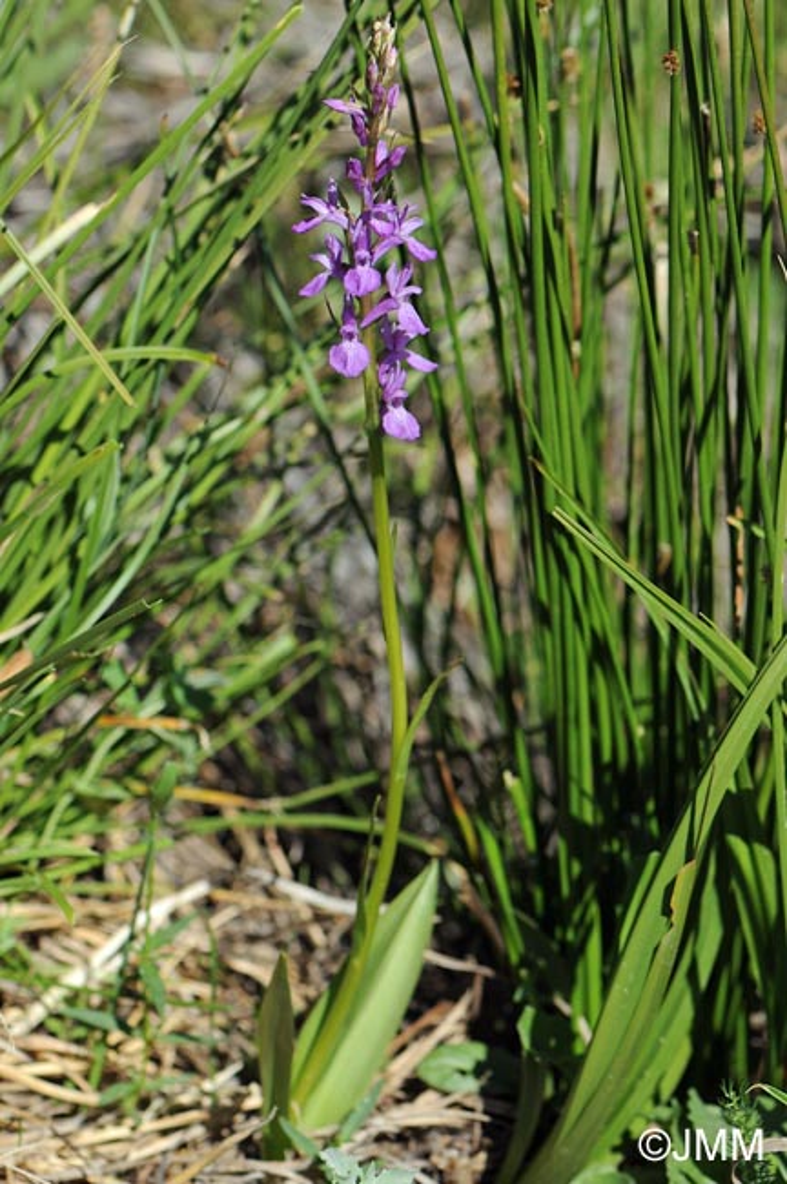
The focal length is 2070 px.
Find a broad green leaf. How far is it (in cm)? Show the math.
Pixel: (370, 1006)
Edges: (310, 1128), (436, 864)
Size in pixels = √((436 − 310)² + (1128 − 864)²) = 293 px
True size ≈ 7.5 cm
Distance = focal length × true size ÷ size in pixels = 2070 × 7.5 ÷ 293 = 53.0 cm
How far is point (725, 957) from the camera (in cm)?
52.6
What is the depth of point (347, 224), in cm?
44.1
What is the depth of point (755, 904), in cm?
50.5
